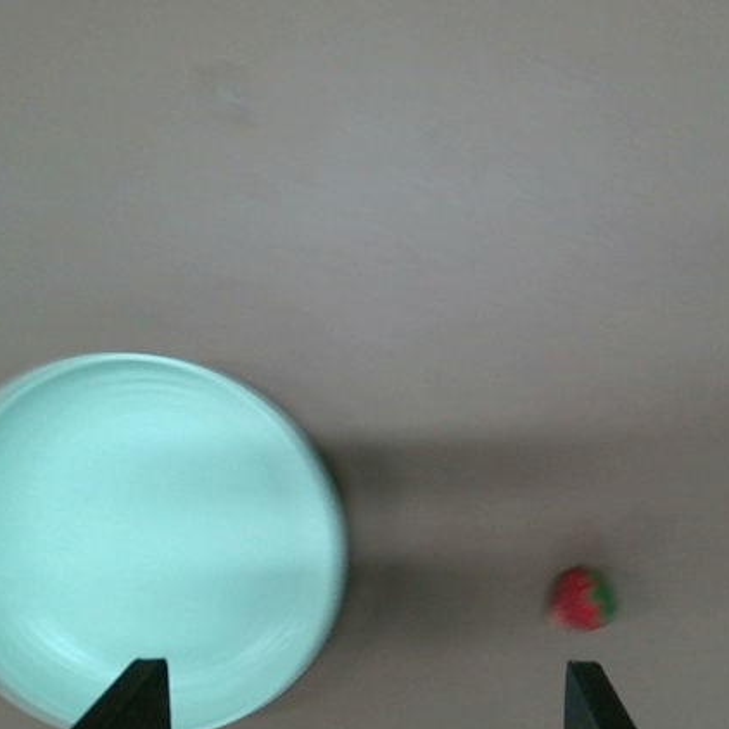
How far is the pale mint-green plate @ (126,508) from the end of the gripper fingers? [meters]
about 0.227 meters

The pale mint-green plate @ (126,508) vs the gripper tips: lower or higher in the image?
higher

